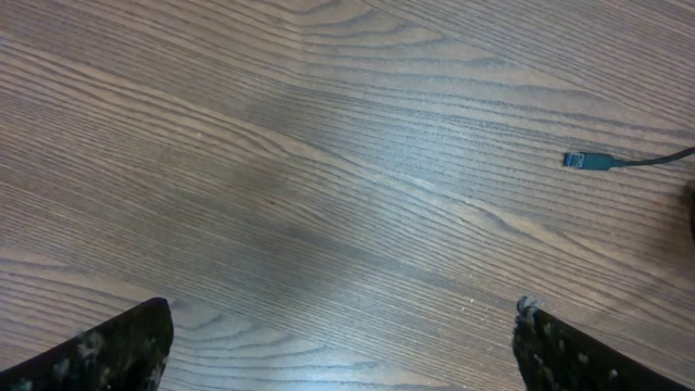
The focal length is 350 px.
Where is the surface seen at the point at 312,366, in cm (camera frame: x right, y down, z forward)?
(-3.2, 15.0, 31.0)

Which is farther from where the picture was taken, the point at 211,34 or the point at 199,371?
the point at 199,371

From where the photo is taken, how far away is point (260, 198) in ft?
0.973

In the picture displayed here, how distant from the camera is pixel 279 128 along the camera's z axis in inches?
11.53

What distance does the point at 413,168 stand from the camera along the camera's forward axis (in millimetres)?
300

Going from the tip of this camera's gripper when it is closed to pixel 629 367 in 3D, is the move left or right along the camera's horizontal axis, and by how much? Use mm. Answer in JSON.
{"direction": "right", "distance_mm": 51}

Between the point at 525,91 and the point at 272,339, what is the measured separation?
30.4cm

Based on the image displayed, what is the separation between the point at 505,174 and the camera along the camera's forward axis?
303mm

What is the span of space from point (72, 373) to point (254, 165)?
24.1 centimetres

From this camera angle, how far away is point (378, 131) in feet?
0.971

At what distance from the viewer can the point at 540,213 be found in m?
0.307

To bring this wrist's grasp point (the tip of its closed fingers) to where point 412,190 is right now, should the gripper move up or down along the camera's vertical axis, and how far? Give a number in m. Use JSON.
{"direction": "up", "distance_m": 0.038}

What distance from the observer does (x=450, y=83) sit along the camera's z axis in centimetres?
29.5

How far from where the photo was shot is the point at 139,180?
29.2 centimetres

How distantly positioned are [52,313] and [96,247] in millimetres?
70

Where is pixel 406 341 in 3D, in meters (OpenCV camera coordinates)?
(0.051, 0.129, 0.311)

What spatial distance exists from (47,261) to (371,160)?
0.287 metres

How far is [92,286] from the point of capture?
298 mm

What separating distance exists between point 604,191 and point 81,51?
17.93 inches

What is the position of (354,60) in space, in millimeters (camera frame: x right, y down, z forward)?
(5, -112, 291)

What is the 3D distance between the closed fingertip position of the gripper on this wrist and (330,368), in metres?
0.247

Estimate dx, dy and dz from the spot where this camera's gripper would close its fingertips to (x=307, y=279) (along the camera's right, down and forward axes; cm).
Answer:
(-3.4, 3.8, 20.8)

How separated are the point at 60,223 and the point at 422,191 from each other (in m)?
0.306
